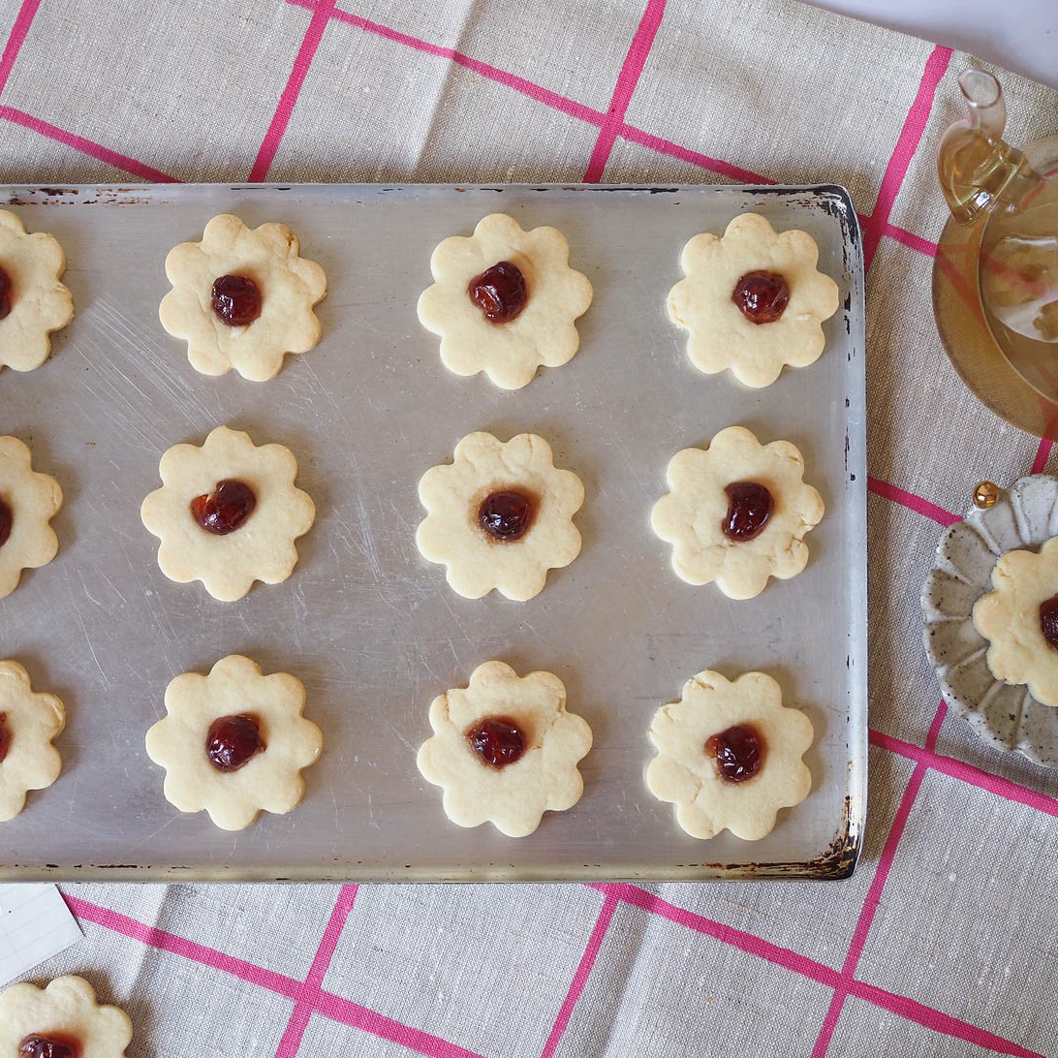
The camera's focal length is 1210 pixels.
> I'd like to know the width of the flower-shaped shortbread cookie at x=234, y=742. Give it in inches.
2.4 inches
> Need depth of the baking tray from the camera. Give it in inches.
17.2 inches
